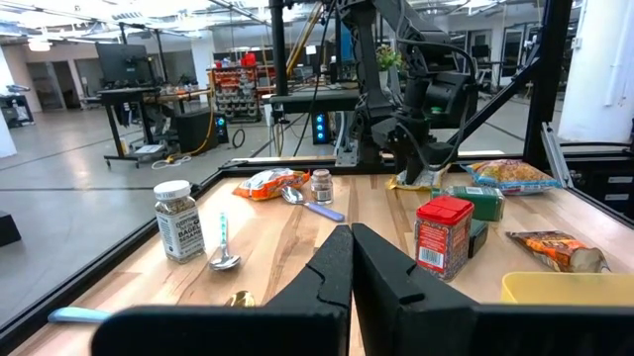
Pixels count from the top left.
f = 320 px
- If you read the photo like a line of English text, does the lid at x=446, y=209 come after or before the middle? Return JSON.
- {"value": "after"}
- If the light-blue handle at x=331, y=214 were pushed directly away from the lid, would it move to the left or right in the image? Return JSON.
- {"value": "left"}
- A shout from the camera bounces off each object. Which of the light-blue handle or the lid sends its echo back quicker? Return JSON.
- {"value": "the lid"}
